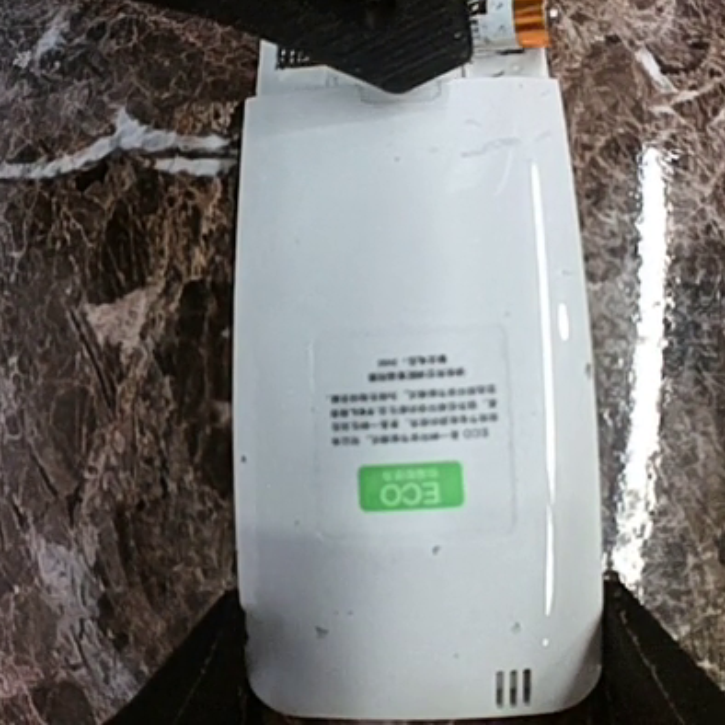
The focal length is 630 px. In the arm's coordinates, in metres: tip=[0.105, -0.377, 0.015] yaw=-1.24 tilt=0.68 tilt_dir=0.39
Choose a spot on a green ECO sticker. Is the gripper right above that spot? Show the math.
Green ECO sticker: at (387, 486)
Going straight down, the gripper lands at: (426, 620)
Offset right in the image ≈ -0.005 m
Offset up in the image ≈ 0.023 m
Image right, in the arm's axes = (cos(yaw), sin(yaw)) = (cos(-1.24), sin(-1.24)) = (0.325, -0.946)
Image up, in the arm's axes = (-sin(yaw), cos(yaw)) = (0.946, 0.325)
Move = offset right * image right + offset up * image up = -0.005 * (0.325, -0.946) + 0.023 * (0.946, 0.325) = (0.020, 0.012) m
Target = tip + move = (0.105, -0.377) + (0.020, 0.012) = (0.125, -0.365) m
Distance to move = sqrt(0.020^2 + 0.012^2) = 0.023 m
Lined up (within 0.02 m)? 0.023 >= 0.02, so no
